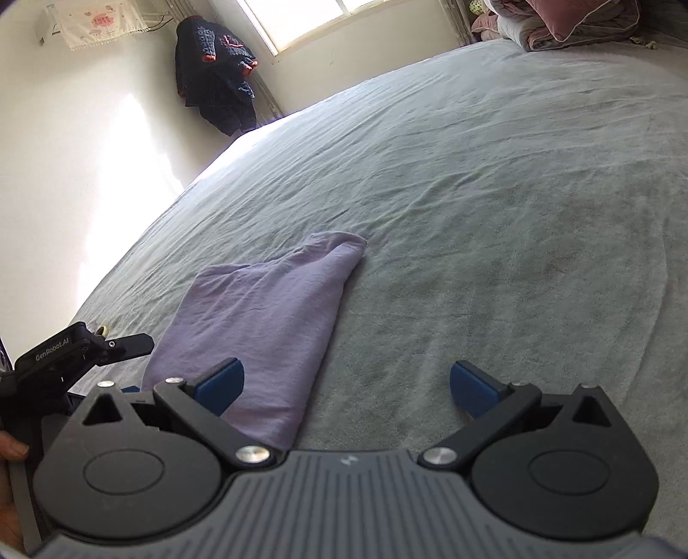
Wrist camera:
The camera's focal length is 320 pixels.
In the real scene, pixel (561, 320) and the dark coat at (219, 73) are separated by 2599 mm, point to point.
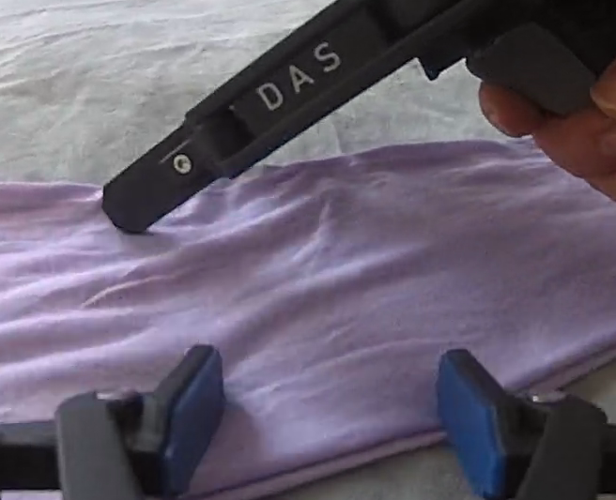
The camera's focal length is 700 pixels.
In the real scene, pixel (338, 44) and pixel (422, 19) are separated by 19 mm, point to point.
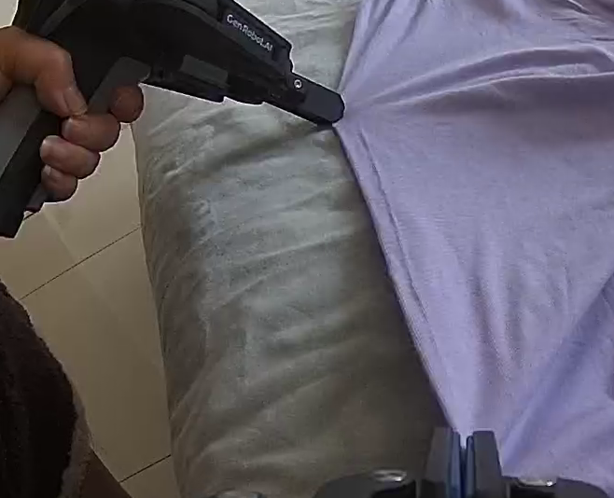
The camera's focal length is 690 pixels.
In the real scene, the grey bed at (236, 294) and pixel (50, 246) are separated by 1329 mm, point to point.
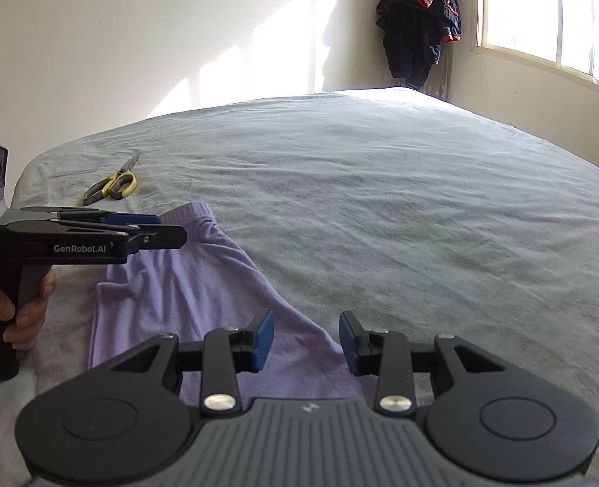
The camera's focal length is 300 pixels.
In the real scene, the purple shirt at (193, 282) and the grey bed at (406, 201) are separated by 274 mm, point to point.
